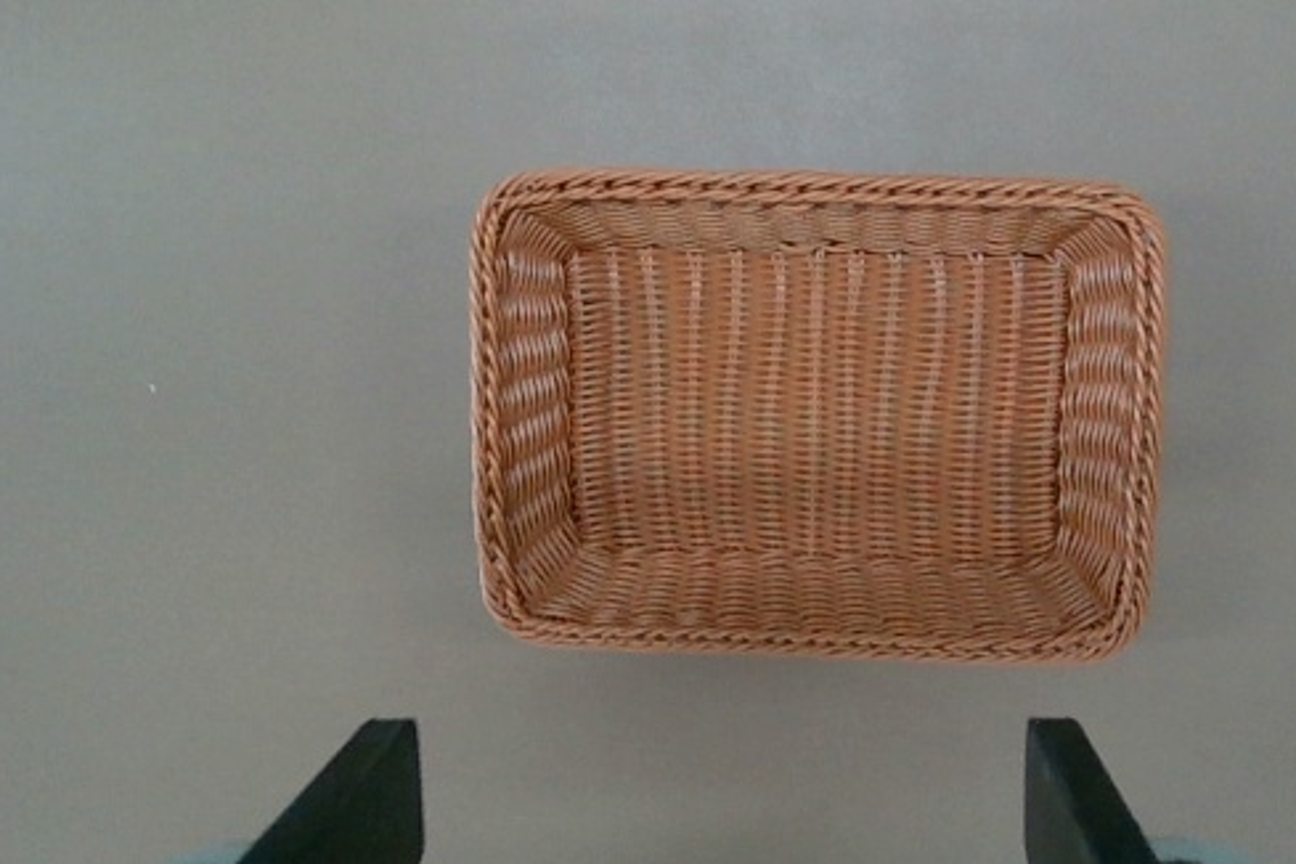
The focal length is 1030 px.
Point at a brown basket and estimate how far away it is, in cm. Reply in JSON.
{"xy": [838, 414], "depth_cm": 57.4}
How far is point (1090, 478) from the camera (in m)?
0.548
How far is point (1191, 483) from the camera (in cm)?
57.3
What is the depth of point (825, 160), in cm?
55.9
